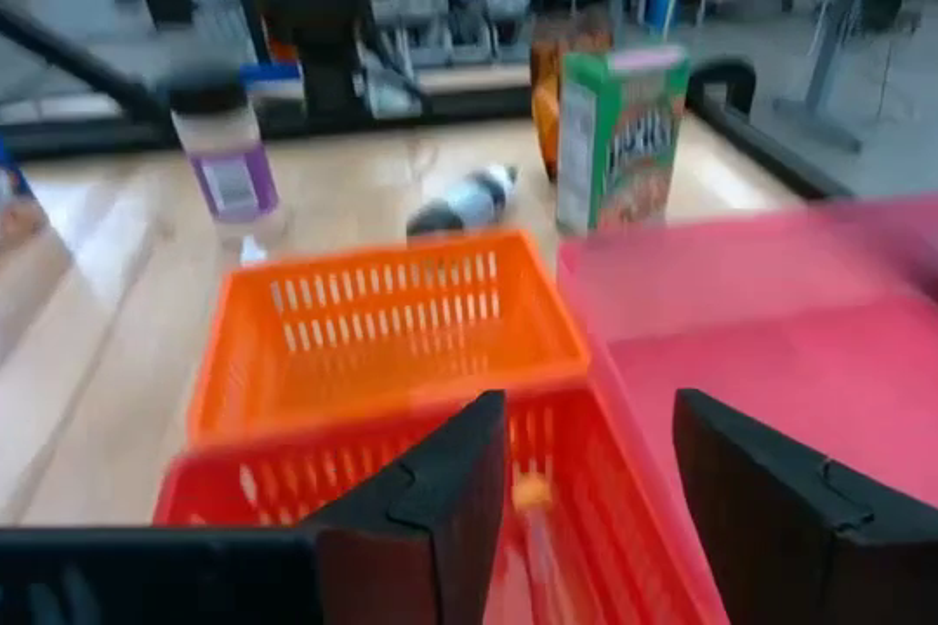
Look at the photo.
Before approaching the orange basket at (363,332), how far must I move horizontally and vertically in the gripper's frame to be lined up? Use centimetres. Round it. Move 11 cm to the left and 6 cm down.
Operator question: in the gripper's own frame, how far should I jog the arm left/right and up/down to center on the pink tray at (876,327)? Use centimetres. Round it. To line the gripper up with the pink tray at (876,327) in its own frame, it should move 19 cm to the right and 7 cm down.
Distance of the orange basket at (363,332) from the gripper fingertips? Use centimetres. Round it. approx 22 cm
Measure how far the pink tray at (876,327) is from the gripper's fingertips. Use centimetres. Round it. I estimate 29 cm.
